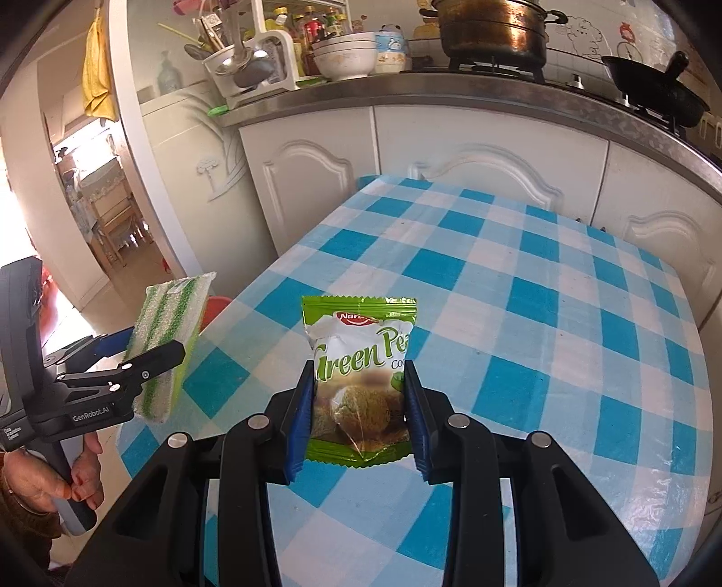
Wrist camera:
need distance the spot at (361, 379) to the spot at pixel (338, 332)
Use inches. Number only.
0.9
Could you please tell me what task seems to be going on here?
Someone seems to be using hand-held grippers to pick up and move items at a table.
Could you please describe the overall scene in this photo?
This is a kitchen with white cabinets, a curved counter and a table covered in a blue and white checked cloth. A gripper in the foreground holds a small green and white snack packet, while a hand on the left holds another gripper with a green and white item in its jaws. Bowls, bottles, utensils and cookware can be seen on the counter in the background.
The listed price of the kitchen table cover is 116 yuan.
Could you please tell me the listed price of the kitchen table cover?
The listed price is 116 yuan.
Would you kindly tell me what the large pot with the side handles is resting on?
The large pot is on the stove on the kitchen counter.
